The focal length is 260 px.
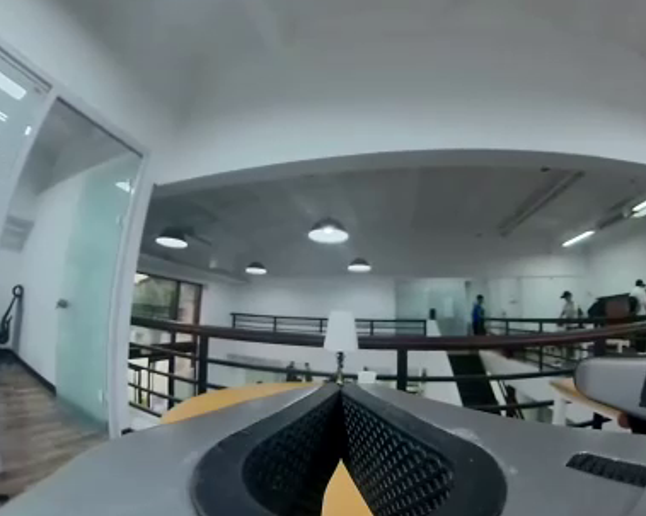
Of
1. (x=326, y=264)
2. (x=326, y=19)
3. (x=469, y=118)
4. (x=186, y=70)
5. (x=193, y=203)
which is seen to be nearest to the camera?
(x=469, y=118)

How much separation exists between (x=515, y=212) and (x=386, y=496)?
6.577m

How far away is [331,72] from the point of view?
1.890 m

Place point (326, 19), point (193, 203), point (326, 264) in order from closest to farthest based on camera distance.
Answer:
point (326, 19), point (193, 203), point (326, 264)

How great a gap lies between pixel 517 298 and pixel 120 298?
25.669 ft

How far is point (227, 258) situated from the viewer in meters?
5.508

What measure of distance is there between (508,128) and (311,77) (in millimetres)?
1591

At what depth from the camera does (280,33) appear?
1.813m

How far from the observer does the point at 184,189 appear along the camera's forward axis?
6.973ft

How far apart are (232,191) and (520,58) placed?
15.217ft

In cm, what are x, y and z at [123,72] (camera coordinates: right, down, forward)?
(-162.8, -150.7, 153.8)

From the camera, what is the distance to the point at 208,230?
18.381 feet

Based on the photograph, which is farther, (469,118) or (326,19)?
(326,19)

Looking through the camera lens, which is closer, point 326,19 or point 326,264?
point 326,19

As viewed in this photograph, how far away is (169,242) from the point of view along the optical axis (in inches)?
158.88

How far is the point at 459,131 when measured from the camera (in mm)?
1482

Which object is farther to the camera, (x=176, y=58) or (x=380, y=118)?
(x=176, y=58)

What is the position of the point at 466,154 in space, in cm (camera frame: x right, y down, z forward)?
(92.7, -68.1, 148.5)

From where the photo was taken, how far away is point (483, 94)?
1502 mm

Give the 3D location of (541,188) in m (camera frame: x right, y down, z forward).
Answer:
(4.096, -1.333, 3.898)

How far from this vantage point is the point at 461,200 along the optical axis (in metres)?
4.740

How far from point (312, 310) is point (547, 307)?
20.354 feet

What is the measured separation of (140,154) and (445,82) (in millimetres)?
2513
